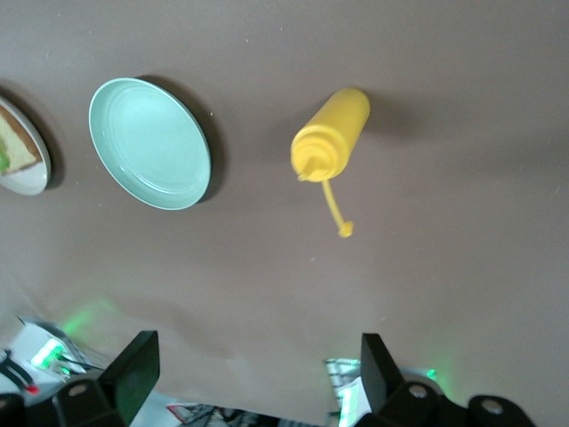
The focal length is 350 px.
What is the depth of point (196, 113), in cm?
45.9
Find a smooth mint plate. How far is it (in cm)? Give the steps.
Pixel: (148, 141)
Edge pixels: (97, 90), (202, 195)
Apparent size = sqrt((202 - 97)**2 + (195 - 90)**2) = 148 px
True size ~ 19.7 cm
Depth = focal length * true size / apparent size = 350 * 19.7 / 148 = 46.6 cm
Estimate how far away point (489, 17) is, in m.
0.303
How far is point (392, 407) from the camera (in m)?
0.096
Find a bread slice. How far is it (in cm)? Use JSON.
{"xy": [19, 147], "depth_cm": 59.3}
